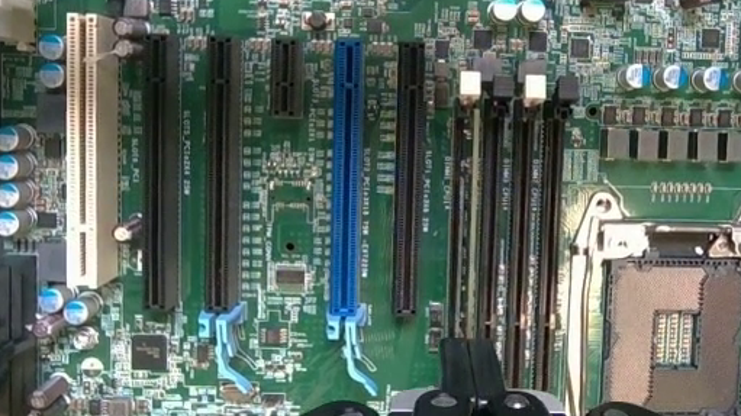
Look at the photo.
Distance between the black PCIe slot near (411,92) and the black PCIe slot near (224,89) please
The estimated distance from the black PCIe slot near (224,89) to the black PCIe slot near (411,92) is 2.4 inches.
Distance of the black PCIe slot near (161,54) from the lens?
Seen from the camera, the black PCIe slot near (161,54) lies at a depth of 7.2 inches.
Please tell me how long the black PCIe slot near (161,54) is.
The overall length of the black PCIe slot near (161,54) works out to 3.6 inches.
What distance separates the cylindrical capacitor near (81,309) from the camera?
In this image, the depth of the cylindrical capacitor near (81,309) is roughly 7.4 inches.
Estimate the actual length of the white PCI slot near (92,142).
Along its longest axis, the white PCI slot near (92,142) measures 3.4 inches.
